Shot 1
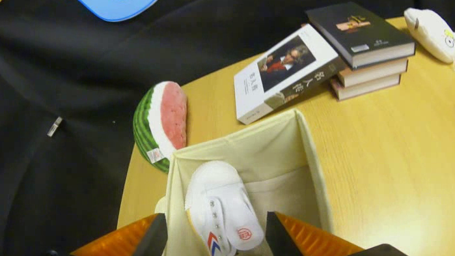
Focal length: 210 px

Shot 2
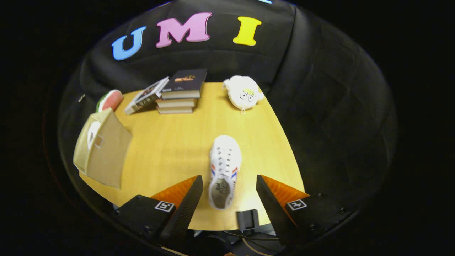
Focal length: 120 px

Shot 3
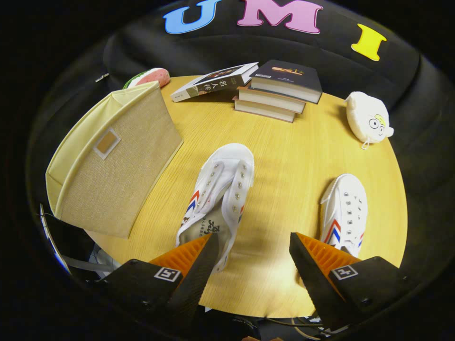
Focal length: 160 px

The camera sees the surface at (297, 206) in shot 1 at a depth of 32.3 cm.
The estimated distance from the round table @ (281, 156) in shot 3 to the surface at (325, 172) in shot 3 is 10.2 cm.
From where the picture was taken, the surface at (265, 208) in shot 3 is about 25.2 cm away.
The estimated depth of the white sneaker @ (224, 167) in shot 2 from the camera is 26.7 cm.
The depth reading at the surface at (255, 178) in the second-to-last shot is 31.1 cm.
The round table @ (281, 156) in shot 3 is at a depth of 30.8 cm.
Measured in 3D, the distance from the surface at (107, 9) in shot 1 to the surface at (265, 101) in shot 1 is 61.7 cm.
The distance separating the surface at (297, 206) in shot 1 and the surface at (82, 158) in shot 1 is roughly 88.8 cm.
